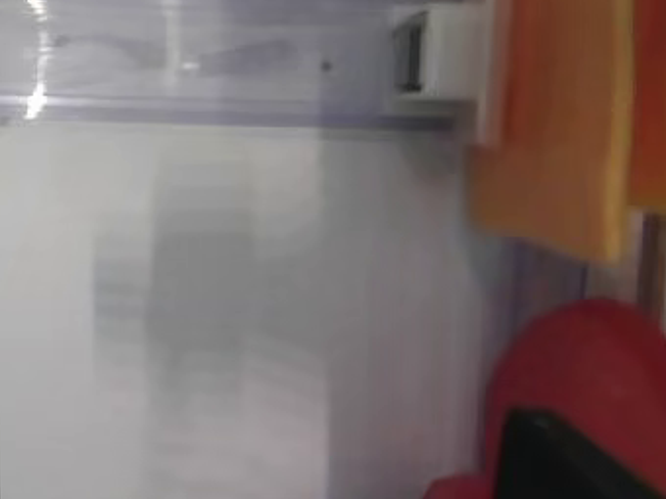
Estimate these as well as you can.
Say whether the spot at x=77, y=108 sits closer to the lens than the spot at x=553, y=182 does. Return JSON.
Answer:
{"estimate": false}
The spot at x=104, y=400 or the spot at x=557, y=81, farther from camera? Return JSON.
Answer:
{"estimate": "spot at x=104, y=400"}
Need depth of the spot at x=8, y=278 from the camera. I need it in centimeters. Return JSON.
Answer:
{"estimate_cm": 25.4}
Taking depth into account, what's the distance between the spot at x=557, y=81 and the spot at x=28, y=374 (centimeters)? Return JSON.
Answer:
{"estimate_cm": 15.6}
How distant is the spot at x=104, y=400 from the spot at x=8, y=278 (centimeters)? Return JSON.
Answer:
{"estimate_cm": 4.2}
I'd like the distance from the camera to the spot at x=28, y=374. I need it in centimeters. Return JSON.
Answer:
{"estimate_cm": 25.7}
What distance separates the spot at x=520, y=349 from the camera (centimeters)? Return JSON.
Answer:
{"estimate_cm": 26.0}
